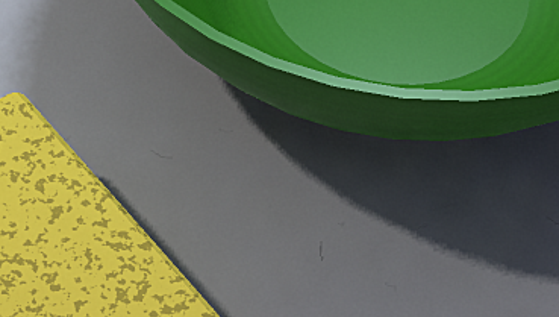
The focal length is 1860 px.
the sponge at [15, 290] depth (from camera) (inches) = 16.2
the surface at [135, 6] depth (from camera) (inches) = 20.1
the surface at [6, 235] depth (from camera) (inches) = 16.6
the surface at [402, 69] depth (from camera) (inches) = 19.6
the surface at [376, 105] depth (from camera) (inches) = 16.7
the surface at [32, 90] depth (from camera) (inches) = 19.3
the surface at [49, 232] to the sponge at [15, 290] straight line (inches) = 0.7
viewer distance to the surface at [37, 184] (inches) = 17.0
